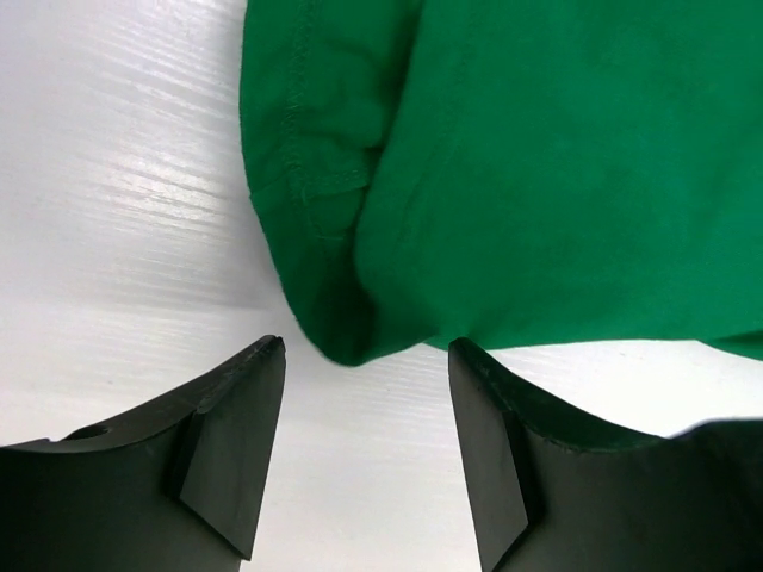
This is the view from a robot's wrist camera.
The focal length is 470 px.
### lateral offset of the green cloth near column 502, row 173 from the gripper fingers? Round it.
For the fingers to line up with the green cloth near column 502, row 173, the hand should shift 4 centimetres right.

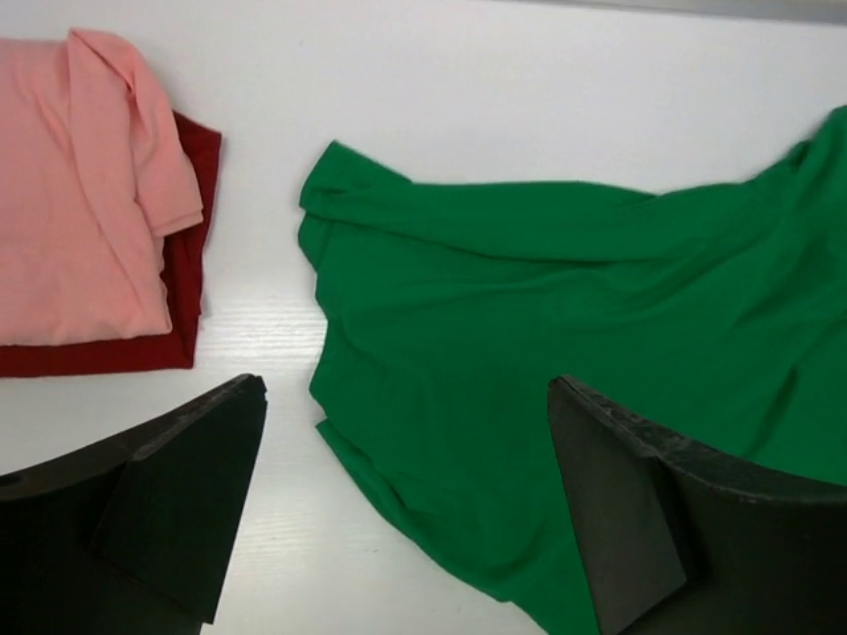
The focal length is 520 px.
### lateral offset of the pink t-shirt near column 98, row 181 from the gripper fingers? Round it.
For the fingers to line up with the pink t-shirt near column 98, row 181, the hand should shift 21 centimetres left.

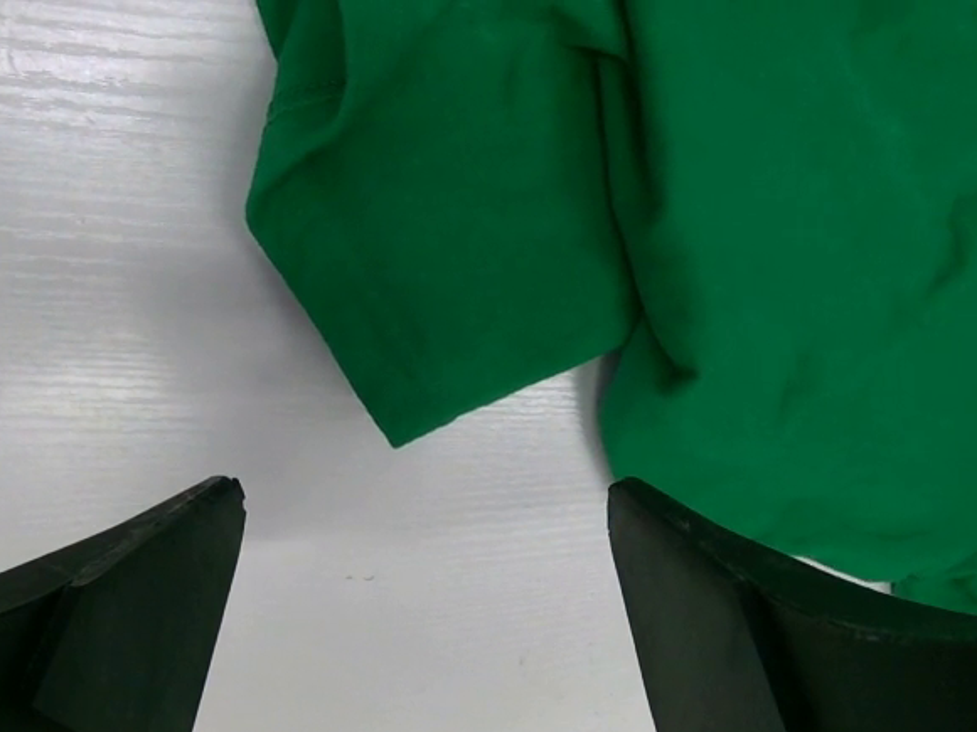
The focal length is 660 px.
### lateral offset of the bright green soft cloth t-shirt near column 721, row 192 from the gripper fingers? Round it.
For the fingers to line up with the bright green soft cloth t-shirt near column 721, row 192, the hand should shift 9 centimetres right.

